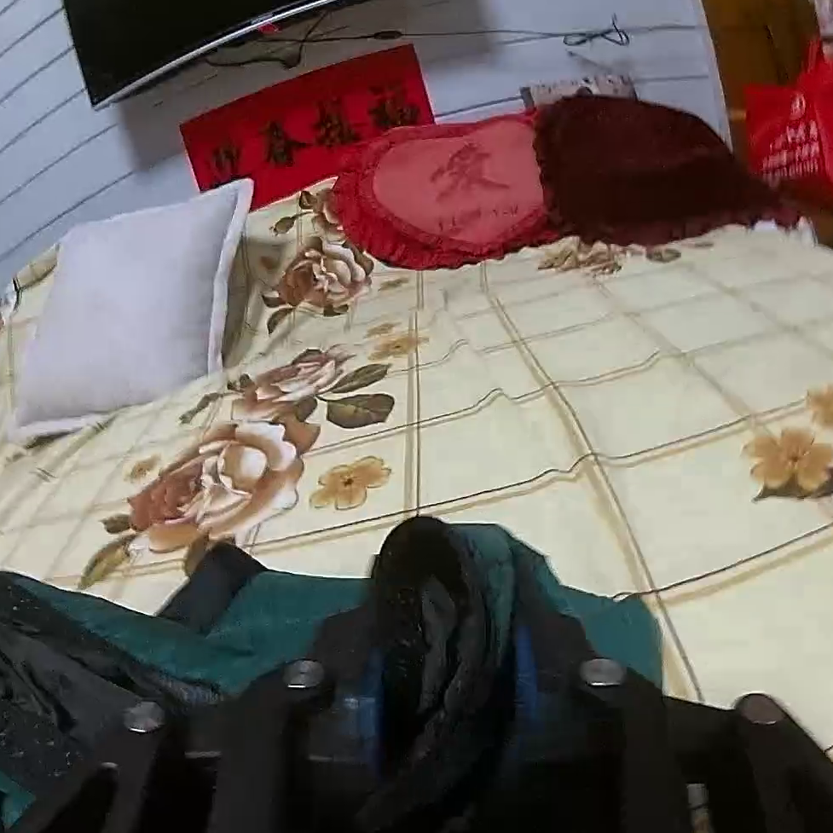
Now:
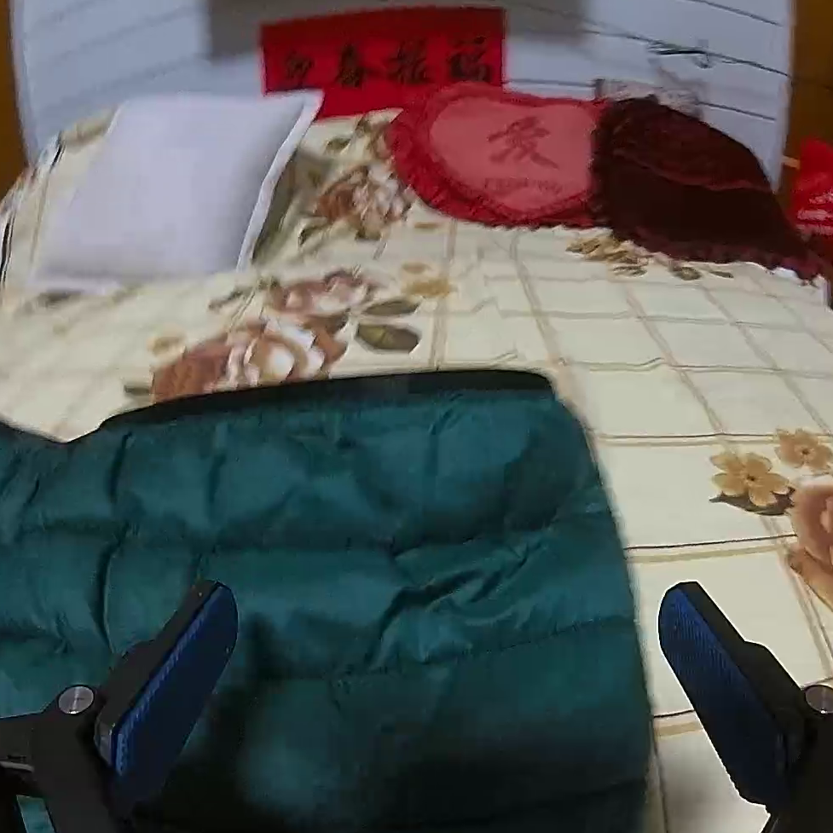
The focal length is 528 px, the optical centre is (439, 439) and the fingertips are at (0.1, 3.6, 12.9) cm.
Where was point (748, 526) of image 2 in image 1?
[804, 518]
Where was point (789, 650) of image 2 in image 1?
out of view
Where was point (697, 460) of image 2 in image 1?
[728, 456]
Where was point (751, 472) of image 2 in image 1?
[792, 451]
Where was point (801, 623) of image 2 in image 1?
out of view
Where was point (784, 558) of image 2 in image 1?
out of view
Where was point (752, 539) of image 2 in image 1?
[812, 532]
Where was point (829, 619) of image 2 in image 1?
out of view
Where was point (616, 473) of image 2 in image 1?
[637, 499]
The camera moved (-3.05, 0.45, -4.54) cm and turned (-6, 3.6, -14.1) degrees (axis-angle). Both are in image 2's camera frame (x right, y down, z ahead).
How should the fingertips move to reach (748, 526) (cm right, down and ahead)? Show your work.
In image 1: (804, 518)
Lens distortion: too large to triangulate
Estimated depth ≈ 26.7 cm
Right of the camera ≈ 18.0 cm
Down from the camera ≈ 5.0 cm
From the fingertips = (right, down, depth) - fingertips = (18.0, 5.0, 26.7) - (0.1, 3.6, 12.9) = (17.9, 1.4, 13.8) cm
Between the fingers? no
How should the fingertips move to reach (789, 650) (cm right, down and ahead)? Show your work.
In image 1: out of view, so can't triangulate
Estimated depth ≈ 20.1 cm
Right of the camera ≈ 17.1 cm
Down from the camera ≈ 10.3 cm
From the fingertips = (right, down, depth) - fingertips = (17.1, 10.3, 20.1) - (0.1, 3.6, 12.9) = (17.0, 6.7, 7.2) cm
Between the fingers? no
